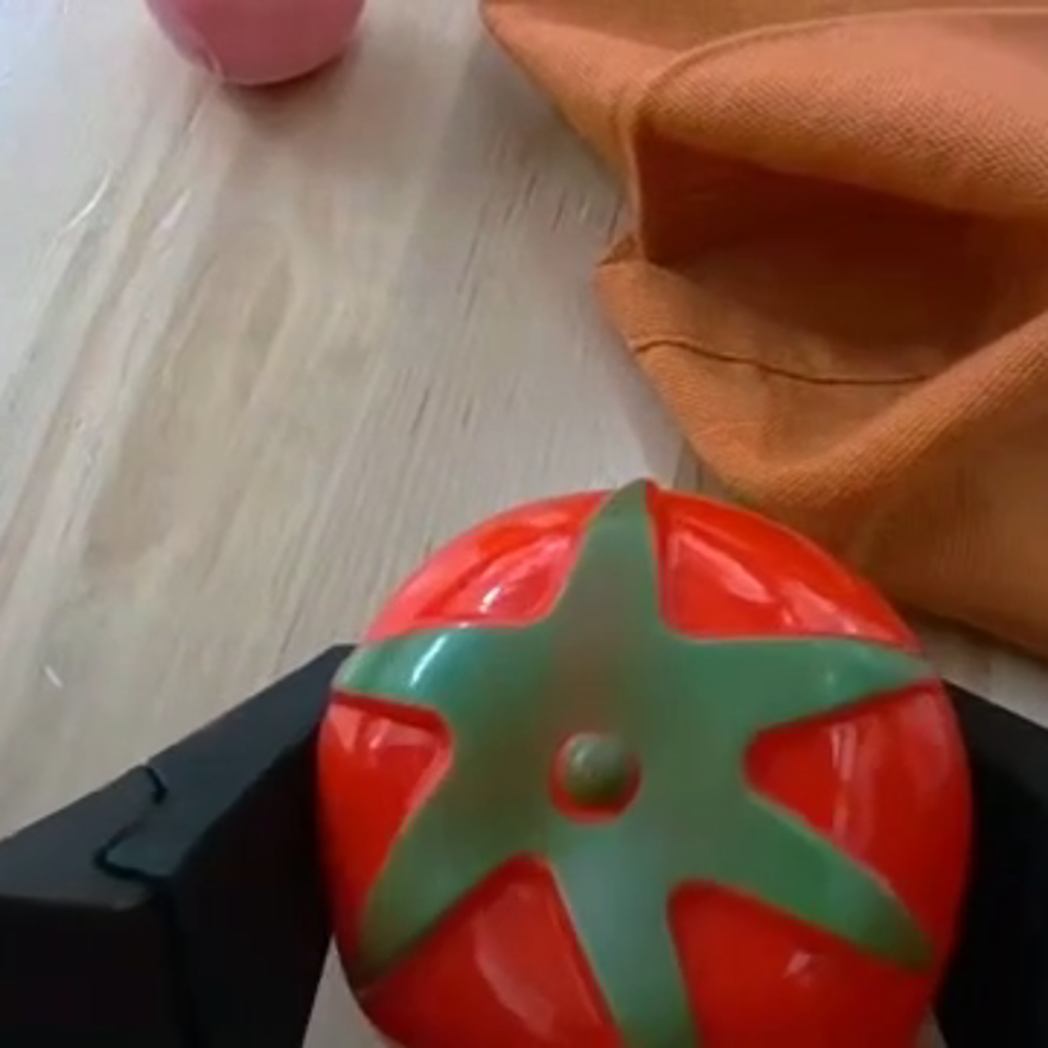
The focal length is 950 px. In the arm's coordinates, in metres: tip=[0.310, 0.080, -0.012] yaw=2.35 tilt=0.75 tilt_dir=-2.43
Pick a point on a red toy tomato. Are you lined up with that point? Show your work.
Red toy tomato: at (638, 764)
Spot straight below the gripper: (622, 696)
Offset right in the picture: about -0.005 m
Offset up in the picture: about -0.015 m
Picture right, in the arm's axes = (cos(yaw), sin(yaw)) = (cos(2.35), sin(2.35)) = (-0.703, 0.711)
Picture up, in the arm's axes = (-sin(yaw), cos(yaw)) = (-0.711, -0.703)
Move = offset right * picture right + offset up * picture up = -0.005 * (-0.703, 0.711) + (-0.015) * (-0.711, -0.703) = (0.014, 0.007) m
Goal = tip + move = (0.310, 0.080) + (0.014, 0.007) = (0.324, 0.087) m
Length of the move = sqrt(0.014^2 + 0.007^2) = 0.016 m
Lined up (within 0.02 m)? 0.016 < 0.02, so yes
